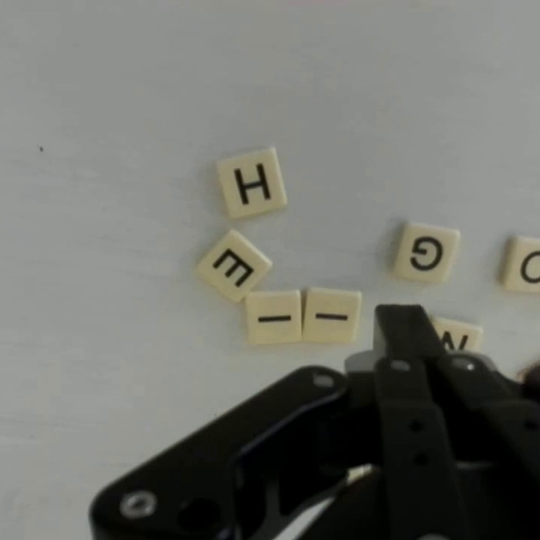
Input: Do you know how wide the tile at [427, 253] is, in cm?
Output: 2.0 cm.
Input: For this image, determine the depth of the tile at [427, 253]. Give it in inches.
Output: 7.3 in.
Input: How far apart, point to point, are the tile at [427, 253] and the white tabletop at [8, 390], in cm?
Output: 15.4 cm.
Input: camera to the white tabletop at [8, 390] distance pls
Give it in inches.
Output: 7.7 in.
